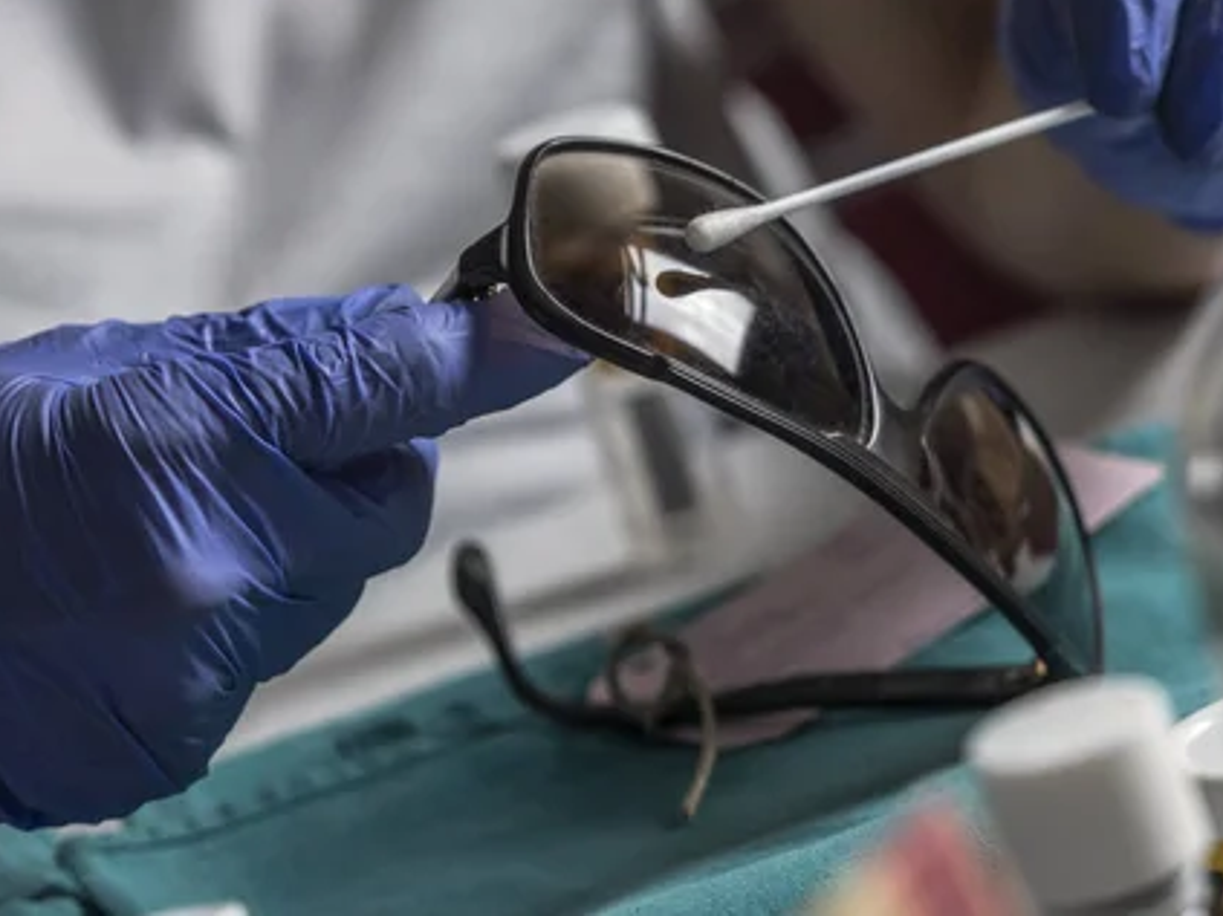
Measured from the camera, the pink paper is 62.6 cm away.
From where the picture was taken, the black eyeglasses is about 54.7 cm away.
Along the camera's viewing axis, the point at (x=4, y=400) is 53.7 cm out.
The point at (x=232, y=599) sits 53.2 cm from the camera.
Along the camera's viewing axis, the point at (x=287, y=414) is 53.1 cm out.
Seen from the camera, the point at (x=209, y=709) lies at a depth of 54.4 cm.
A string stretched from the pink paper at pixel (x=851, y=605) to the black eyeglasses at pixel (x=790, y=394) would measure 9.1 cm.
The point at (x=209, y=709) lies at a distance from the point at (x=4, y=400) of about 6.5 cm.
